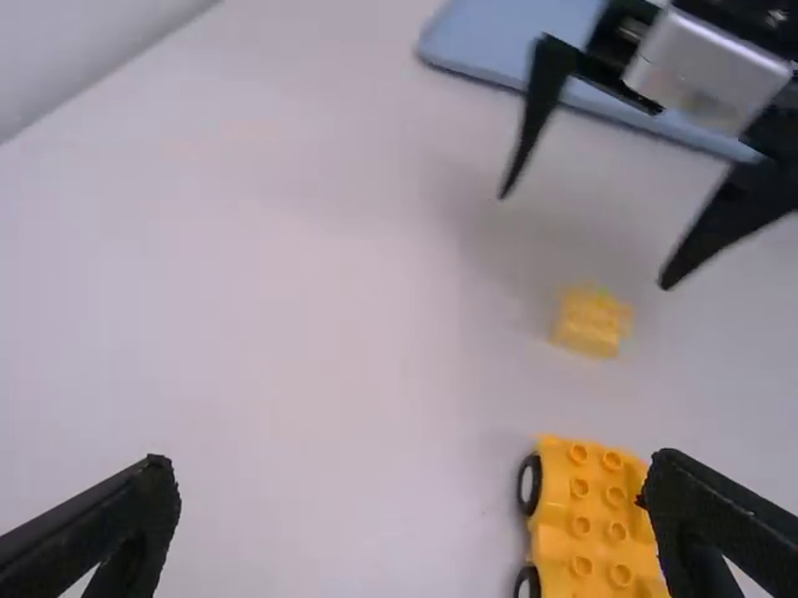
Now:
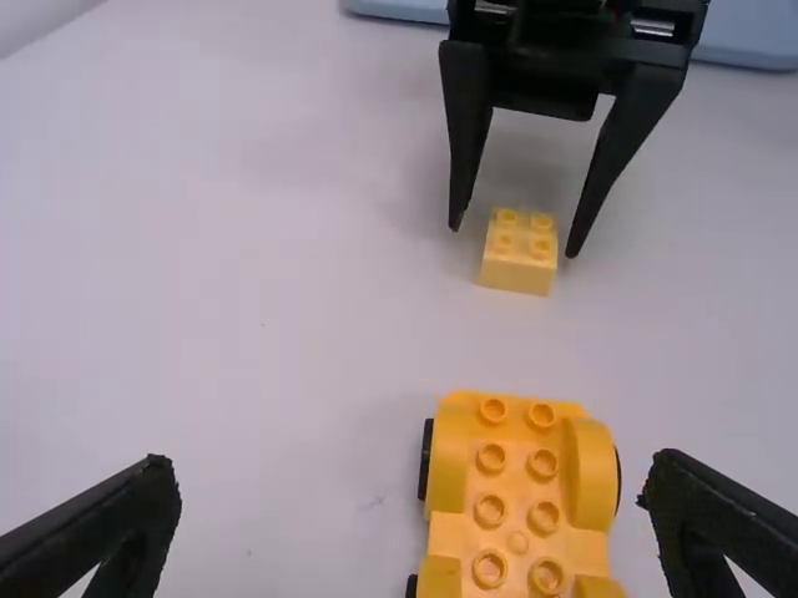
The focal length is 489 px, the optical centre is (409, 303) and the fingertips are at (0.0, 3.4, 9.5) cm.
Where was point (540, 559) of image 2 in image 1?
[615, 563]
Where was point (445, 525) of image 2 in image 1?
[549, 535]
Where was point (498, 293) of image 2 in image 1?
[571, 357]
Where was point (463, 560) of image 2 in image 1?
[564, 560]
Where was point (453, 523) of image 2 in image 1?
[554, 533]
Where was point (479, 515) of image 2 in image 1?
[572, 528]
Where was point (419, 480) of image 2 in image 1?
[517, 500]
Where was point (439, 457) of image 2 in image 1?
[546, 484]
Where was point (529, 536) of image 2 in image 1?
[606, 546]
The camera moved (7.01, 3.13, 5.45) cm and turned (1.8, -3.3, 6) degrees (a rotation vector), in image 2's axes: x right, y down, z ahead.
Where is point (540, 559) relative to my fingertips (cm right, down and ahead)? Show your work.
Match in image 1: (615, 563)
Lens distortion: small
With the camera's turn undone = (615, 563) rotated by (-1.8, 3.3, -6) degrees = (681, 565)
Parallax in x = 681 − 540 = 141 px
Pixels from centre = 681 − 409 = 272 px
Depth = (focal length × move right − pixels from centre × move ahead) / parallax = (489 × 7.01 − 272 × 5.45) / 141 = (3427.89 − 1482.4) / 141 = 1945.49 / 141 = 13.8 cm
Right of the camera = (x − centre x) × depth / focal length = (540 − 409) × 13.8 / 489 = 3.7 cm
Down from the camera = (y − centre y) × depth / focal length = (559 − 303) × 13.8 / 489 = 7.2 cm
From the fingertips = (right, down, depth) − fingertips = (3.7, 7.2, 13.8) − (0.0, 3.4, 9.5) = (3.7, 3.8, 4.3) cm
Between the fingers? no
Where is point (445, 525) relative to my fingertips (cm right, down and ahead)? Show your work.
Match in image 1: (549, 535)
Lens distortion: small
With the camera's turn undone = (549, 535) rotated by (-1.8, 3.3, -6) degrees = (608, 541)
Parallax in x = 608 − 445 = 163 px
Pixels from centre = 608 − 409 = 199 px
Depth = (focal length × move right − pixels from centre × move ahead) / parallax = (489 × 7.01 − 199 × 5.45) / 163 = (3427.89 − 1084.55) / 163 = 2343.34 / 163 = 14.4 cm
Right of the camera = (x − centre x) × depth / focal length = (445 − 409) × 14.4 / 489 = 1.1 cm
Down from the camera = (y − centre y) × depth / focal length = (525 − 303) × 14.4 / 489 = 6.5 cm
From the fingertips = (right, down, depth) − fingertips = (1.1, 6.5, 14.4) − (0.0, 3.4, 9.5) = (1.1, 3.1, 4.9) cm
Between the fingers? no
